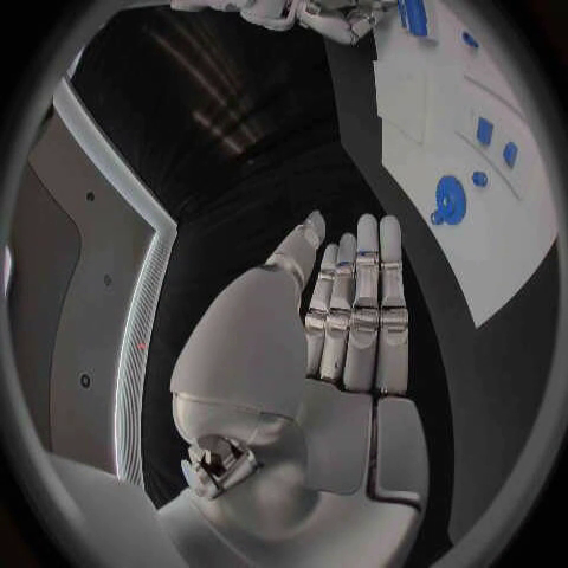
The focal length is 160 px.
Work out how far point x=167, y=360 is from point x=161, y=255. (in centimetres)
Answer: 80 centimetres
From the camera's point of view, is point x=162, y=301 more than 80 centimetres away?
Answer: Yes
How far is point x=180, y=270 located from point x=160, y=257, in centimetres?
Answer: 33 centimetres
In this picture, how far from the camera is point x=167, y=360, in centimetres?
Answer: 86 centimetres
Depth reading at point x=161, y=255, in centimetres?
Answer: 121 centimetres
